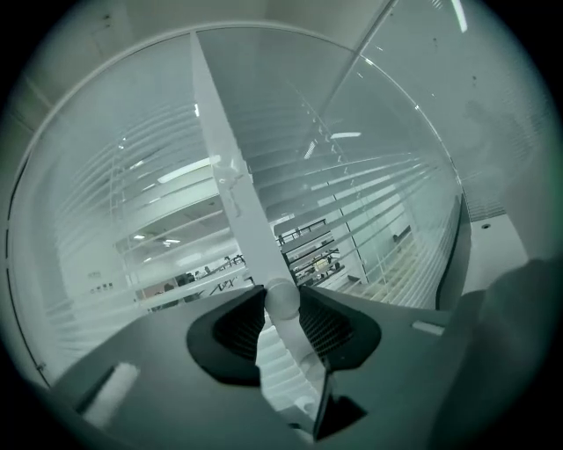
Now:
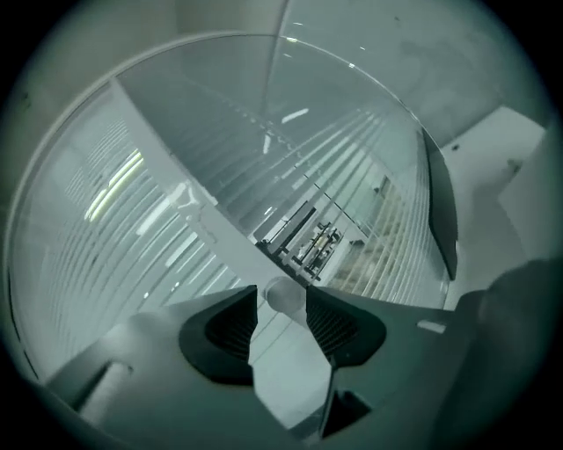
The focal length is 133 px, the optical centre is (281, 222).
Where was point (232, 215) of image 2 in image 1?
[261, 199]
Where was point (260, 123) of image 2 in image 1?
[320, 125]
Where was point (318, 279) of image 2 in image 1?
hidden
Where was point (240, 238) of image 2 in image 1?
[264, 222]
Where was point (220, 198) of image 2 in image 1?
[255, 178]
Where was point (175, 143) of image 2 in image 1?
[235, 110]
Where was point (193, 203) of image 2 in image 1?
[232, 169]
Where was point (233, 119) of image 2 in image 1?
[298, 112]
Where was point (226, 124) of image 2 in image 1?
[290, 113]
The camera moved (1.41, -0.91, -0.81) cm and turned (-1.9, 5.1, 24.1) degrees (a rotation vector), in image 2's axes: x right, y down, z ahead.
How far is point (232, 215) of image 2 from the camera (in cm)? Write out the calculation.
In image 1: (261, 199)
Lens distortion: small
Without the rotation = (261, 199) rotated by (1.9, -5.1, -24.1) degrees = (240, 207)
Shift in x = 240 - 232 = 8 px, too small to triangulate
Estimated depth ≈ 15.2 cm
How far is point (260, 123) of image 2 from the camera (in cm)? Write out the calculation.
In image 1: (320, 125)
Lens distortion: too large to triangulate
Estimated depth ≈ 20.2 cm
